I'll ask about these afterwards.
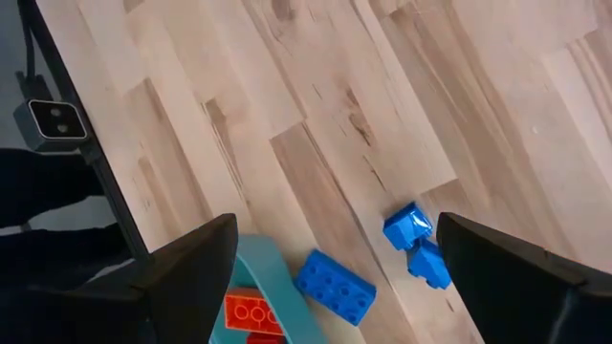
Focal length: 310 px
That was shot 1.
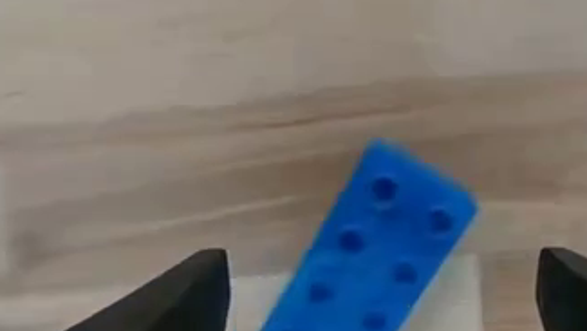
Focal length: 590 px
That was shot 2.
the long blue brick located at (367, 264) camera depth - 16.1 cm
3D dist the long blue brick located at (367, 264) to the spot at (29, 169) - 11.2 cm
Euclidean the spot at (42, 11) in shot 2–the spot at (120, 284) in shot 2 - 8.9 cm
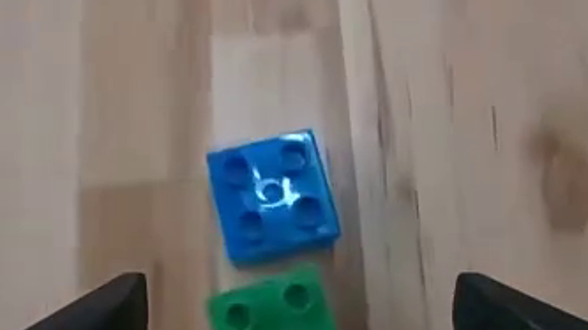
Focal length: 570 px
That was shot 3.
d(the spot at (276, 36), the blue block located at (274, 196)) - 6.1 cm
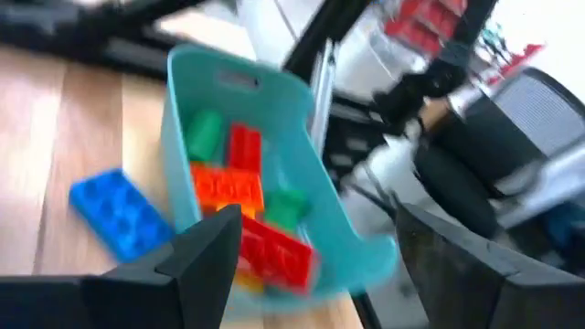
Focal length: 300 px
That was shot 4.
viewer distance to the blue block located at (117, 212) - 19.0 cm
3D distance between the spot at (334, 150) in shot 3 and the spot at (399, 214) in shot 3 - 2.8 cm
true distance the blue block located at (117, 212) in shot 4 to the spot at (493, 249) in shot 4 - 20.2 cm
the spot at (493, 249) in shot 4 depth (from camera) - 7.0 cm
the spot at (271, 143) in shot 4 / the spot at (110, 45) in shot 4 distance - 17.5 cm
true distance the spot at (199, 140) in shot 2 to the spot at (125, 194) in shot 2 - 3.1 cm
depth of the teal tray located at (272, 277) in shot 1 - 24.6 cm
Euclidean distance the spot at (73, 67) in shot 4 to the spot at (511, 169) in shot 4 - 166.4 cm
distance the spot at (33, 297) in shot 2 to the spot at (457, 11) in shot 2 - 16.5 cm
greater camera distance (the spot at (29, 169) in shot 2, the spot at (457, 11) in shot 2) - The spot at (29, 169) in shot 2
